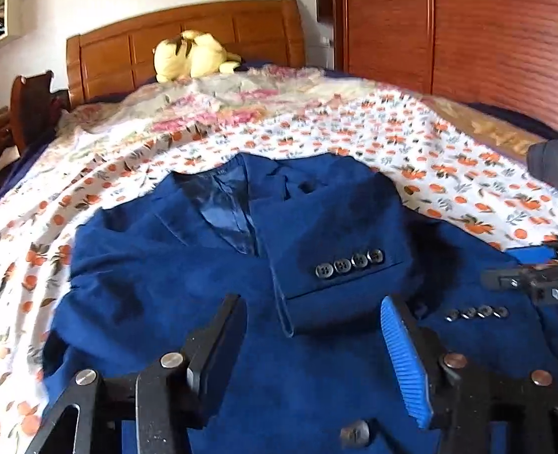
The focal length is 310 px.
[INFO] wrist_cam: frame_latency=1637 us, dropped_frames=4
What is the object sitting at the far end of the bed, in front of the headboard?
A yellow plush toy
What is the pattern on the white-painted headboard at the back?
The headboard isn't painted white; it is brown wood.
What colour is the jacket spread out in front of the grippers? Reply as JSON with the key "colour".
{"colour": "dark blue"}
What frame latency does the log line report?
1637 us
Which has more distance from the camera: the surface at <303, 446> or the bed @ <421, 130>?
The bed @ <421, 130>.
